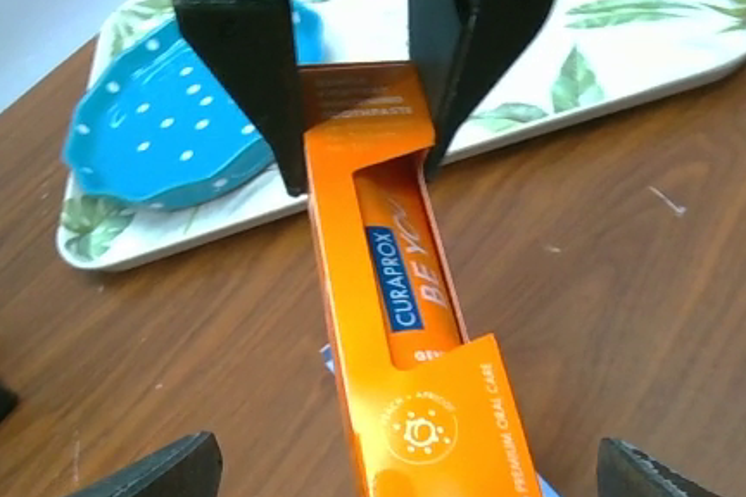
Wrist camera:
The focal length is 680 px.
The blue dotted dish located at (158, 140) is the goal: which vertical direction on screen gets the floral tray located at (663, 11) there?
down
Imagine someone sliding the blue dotted dish located at (158, 140) over to the floral tray located at (663, 11). Right or left, in the image?
right
